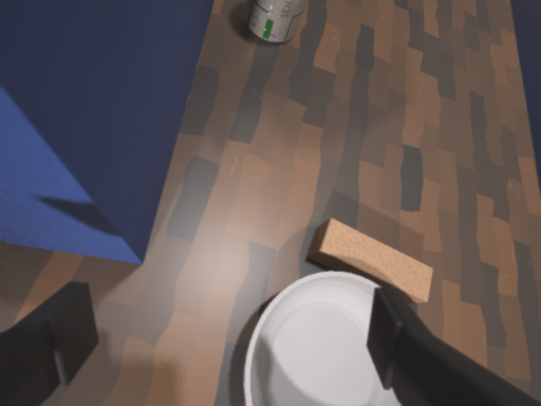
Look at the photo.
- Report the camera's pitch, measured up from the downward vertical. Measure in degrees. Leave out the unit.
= 25
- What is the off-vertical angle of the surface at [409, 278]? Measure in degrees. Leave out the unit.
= 90
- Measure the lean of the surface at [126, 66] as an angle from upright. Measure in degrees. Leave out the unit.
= 0
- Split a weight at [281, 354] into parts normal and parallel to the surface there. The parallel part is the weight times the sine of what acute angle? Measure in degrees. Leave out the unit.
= 0
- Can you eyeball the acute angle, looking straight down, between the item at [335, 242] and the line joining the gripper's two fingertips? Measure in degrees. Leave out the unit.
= 22
